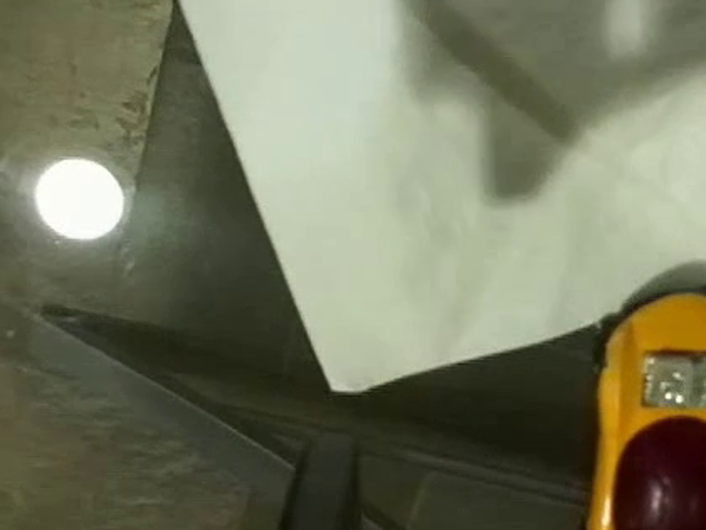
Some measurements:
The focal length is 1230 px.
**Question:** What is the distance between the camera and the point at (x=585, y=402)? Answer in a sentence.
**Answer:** It's about 23.9 cm away.

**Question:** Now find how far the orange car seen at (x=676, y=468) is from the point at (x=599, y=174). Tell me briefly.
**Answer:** ~5.5 cm

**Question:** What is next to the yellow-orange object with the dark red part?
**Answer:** A large white, flat-looking item with a pointed corner is next to it.

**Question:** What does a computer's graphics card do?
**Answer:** It handles the calculations needed to draw images and video on the screen.

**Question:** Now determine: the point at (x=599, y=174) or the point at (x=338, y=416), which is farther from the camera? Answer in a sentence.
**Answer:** That's the point at (x=338, y=416).

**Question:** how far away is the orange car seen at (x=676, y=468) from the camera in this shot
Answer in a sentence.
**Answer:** The depth is 21.7 cm.

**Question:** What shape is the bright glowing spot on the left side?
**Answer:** Round

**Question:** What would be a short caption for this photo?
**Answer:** Yellow-orange object beside a white sheet-like item

